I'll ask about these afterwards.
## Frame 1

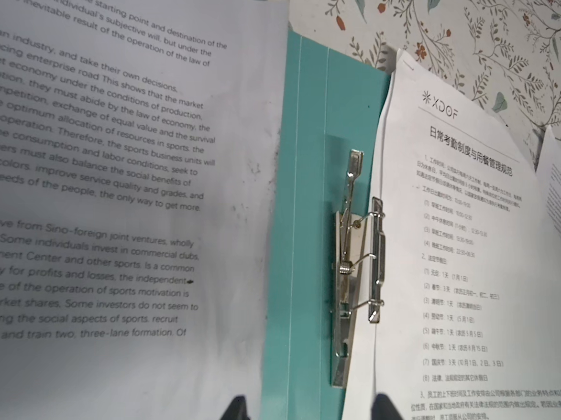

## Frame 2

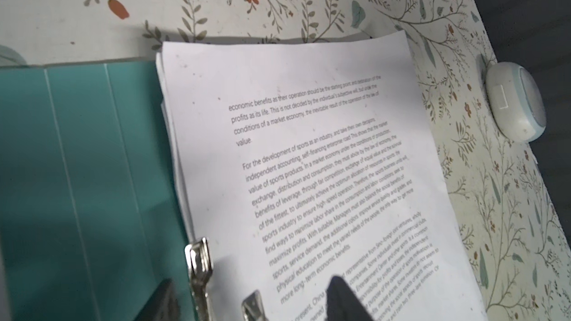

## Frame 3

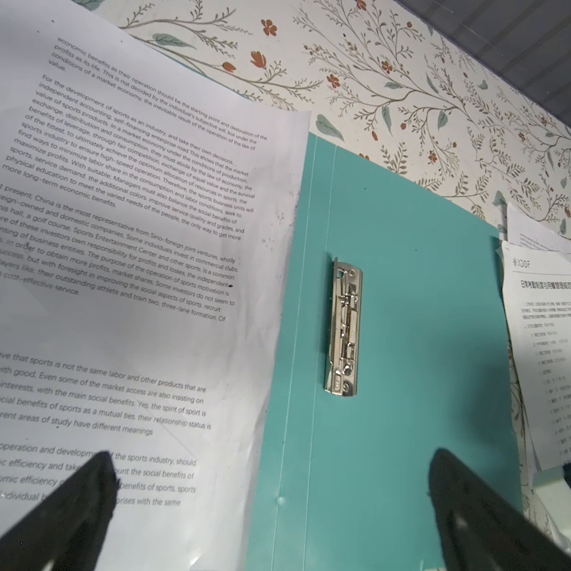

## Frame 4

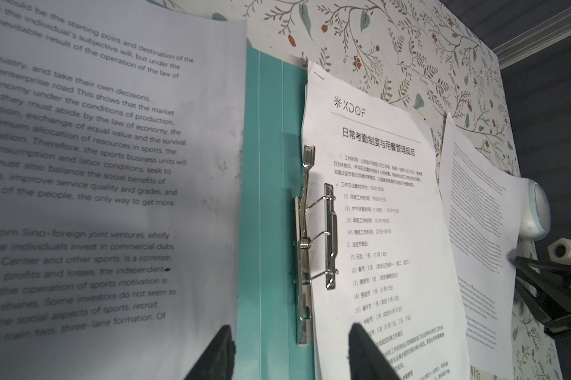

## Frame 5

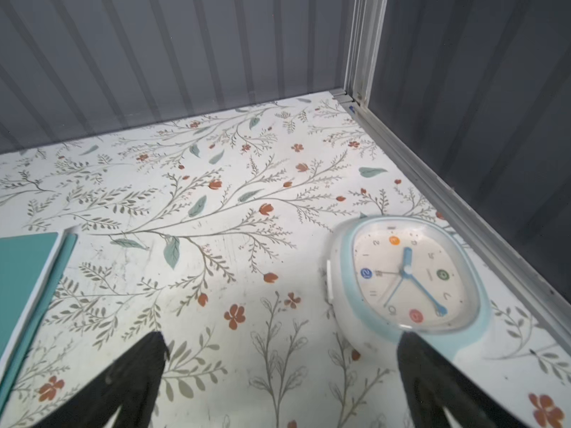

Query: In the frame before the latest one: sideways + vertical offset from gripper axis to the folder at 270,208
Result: 0.012 m to the left and 0.005 m up in the tool frame.
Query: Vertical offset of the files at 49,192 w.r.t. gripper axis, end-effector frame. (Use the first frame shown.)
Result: A correction of 0.041 m up.
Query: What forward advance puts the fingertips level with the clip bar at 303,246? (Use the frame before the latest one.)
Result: Roughly 0.078 m.
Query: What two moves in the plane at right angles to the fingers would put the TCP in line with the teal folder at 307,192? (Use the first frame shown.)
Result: 0.001 m to the right and 0.018 m up should do it.
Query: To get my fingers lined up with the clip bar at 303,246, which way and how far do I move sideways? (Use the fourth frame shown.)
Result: Should be 0.011 m to the right.
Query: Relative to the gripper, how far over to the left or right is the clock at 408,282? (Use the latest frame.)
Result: It's 0.084 m to the right.
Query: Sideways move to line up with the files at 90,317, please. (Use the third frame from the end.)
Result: Estimate: 0.100 m to the left.
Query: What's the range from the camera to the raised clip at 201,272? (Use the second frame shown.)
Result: Roughly 0.113 m from the viewpoint.
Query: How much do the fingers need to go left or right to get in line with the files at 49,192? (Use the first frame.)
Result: For the files at 49,192: 0.105 m to the left.
